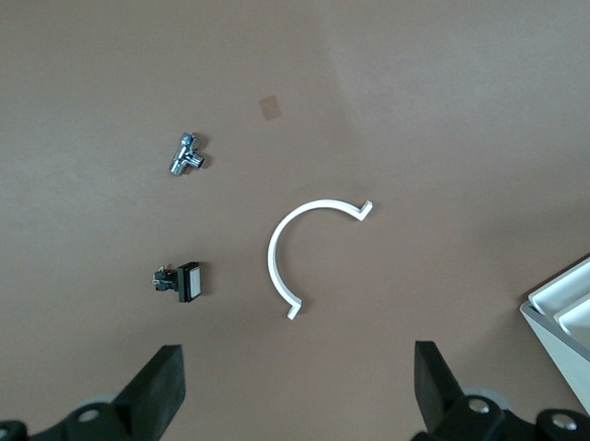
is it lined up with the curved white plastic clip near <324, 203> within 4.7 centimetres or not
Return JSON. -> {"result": true}
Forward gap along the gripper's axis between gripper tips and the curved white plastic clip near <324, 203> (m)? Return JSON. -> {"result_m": 0.380}
